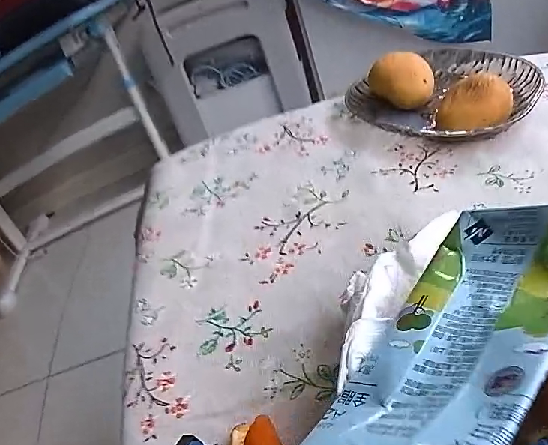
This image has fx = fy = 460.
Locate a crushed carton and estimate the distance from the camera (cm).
column 429, row 371, 10.6 cm
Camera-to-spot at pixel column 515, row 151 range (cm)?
About 27.0 cm from the camera.
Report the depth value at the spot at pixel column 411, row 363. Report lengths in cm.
The camera is 11.1 cm from the spot at pixel column 411, row 363.
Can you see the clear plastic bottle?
No
